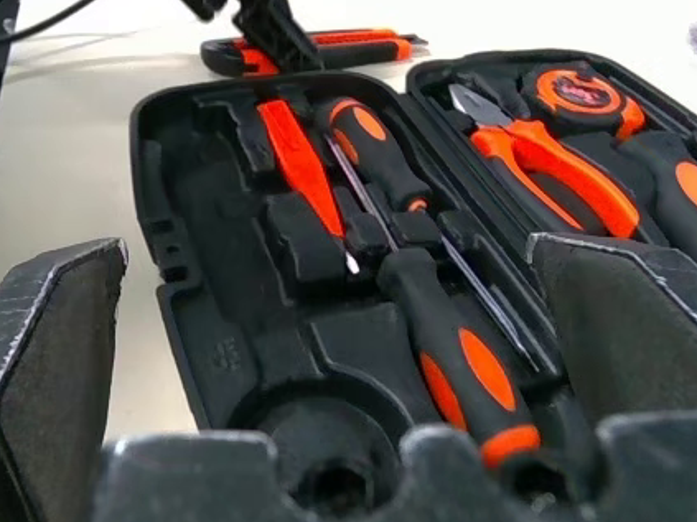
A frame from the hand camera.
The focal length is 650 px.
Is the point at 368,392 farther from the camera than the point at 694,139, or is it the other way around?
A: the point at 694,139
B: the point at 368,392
A
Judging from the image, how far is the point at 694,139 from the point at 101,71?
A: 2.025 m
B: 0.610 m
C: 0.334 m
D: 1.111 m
C
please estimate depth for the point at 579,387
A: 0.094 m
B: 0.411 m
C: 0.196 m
A
